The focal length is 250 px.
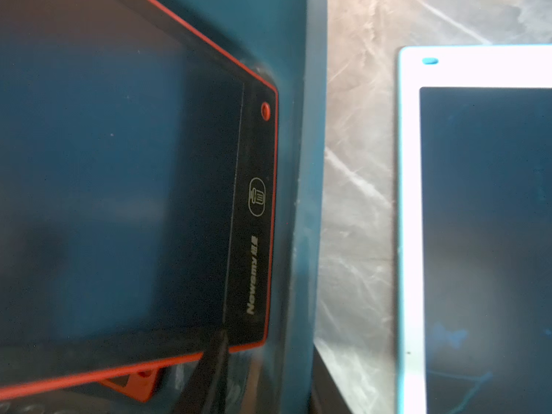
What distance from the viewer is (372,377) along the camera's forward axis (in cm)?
13.1

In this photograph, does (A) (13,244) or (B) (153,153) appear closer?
(A) (13,244)

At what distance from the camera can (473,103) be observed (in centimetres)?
15.6

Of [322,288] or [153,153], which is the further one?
[322,288]

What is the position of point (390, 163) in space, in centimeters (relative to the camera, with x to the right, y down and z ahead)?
(6.9, -2.5, 15.4)

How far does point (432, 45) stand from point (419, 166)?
8.7cm

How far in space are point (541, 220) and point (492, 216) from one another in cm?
2.1

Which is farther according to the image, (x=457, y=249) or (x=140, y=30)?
(x=457, y=249)

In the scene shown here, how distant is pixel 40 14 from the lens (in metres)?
0.087

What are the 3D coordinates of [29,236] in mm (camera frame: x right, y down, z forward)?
(-86, 9, 81)

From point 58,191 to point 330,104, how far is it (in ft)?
0.506

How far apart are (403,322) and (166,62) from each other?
173 millimetres

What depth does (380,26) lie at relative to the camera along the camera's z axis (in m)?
0.179

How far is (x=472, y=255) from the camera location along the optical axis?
5.36 inches

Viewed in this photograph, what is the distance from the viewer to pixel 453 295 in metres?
0.132

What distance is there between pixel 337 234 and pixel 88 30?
0.495ft

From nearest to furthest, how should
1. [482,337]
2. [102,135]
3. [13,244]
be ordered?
[13,244]
[102,135]
[482,337]

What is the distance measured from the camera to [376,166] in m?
0.155

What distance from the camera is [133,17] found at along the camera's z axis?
0.112m

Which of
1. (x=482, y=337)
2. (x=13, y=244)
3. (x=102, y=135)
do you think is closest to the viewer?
(x=13, y=244)

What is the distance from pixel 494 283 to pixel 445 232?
3.1cm

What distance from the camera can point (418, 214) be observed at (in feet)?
0.465

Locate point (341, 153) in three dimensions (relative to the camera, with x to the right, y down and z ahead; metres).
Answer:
(0.041, -0.032, 0.159)
